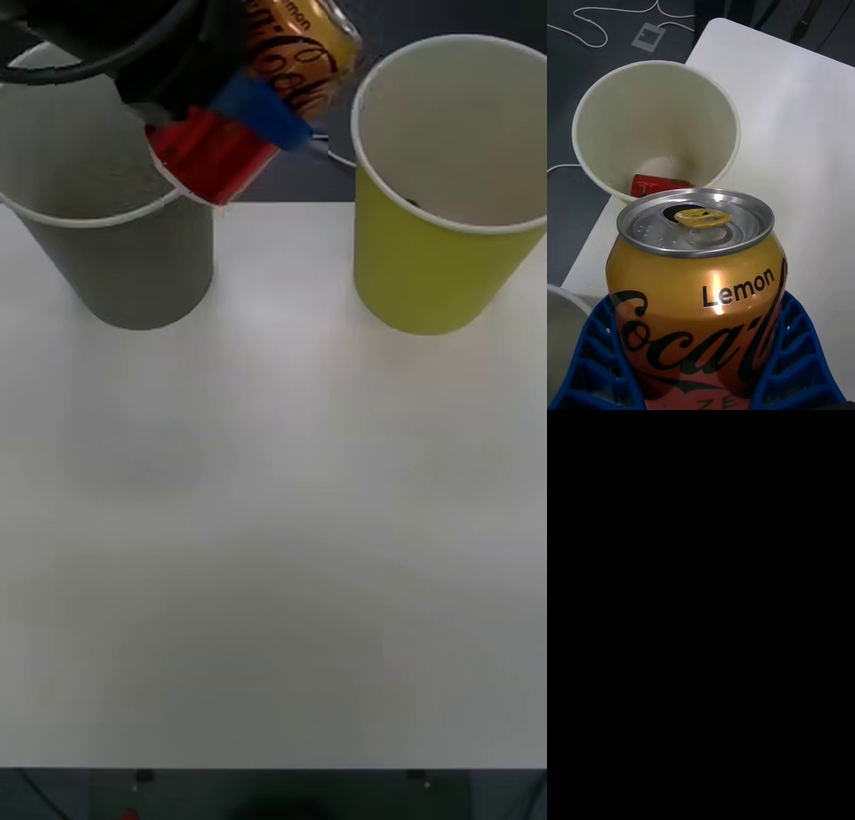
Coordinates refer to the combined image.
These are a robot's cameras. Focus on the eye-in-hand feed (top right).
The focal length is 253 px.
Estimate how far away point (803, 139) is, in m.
0.605
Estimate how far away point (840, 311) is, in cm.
48.6
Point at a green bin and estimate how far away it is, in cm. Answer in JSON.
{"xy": [717, 103], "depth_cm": 35.1}
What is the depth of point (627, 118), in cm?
40.6
